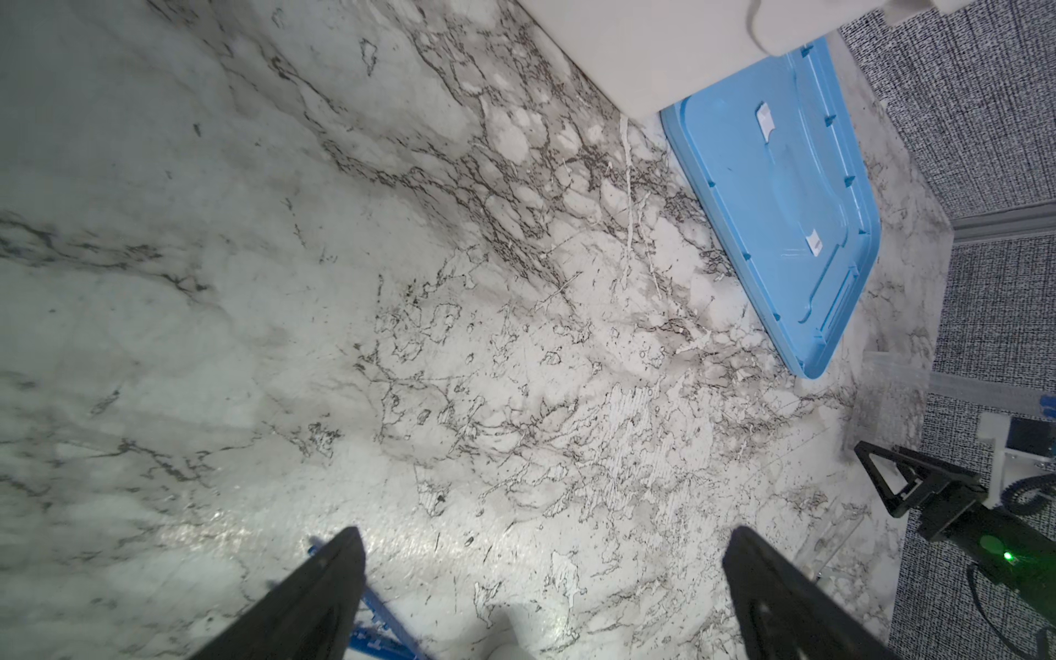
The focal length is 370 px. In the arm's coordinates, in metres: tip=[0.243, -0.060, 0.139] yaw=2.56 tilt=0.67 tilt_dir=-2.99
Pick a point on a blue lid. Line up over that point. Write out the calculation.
Blue lid: pixel (786, 193)
Where the gripper would land: (419, 427)
Gap right in the image ≈ 0.363 m
Gap up in the image ≈ 0.179 m
Image right, in the arm's axes = (cos(yaw), sin(yaw)) = (cos(2.56), sin(2.56)) = (-0.836, 0.549)
Image up, in the arm's axes = (-sin(yaw), cos(yaw)) = (-0.549, -0.836)
Move = gap right × image right + gap up × image up = 0.363 × (-0.836, 0.549) + 0.179 × (-0.549, -0.836) = (-0.402, 0.050) m
Target = tip + move = (0.243, -0.060) + (-0.402, 0.050) = (-0.159, -0.010) m
Length of the move = √((-0.402)² + 0.050²) = 0.405 m
Already lined up (within 0.02 m)? 0.405 ≥ 0.02, so no
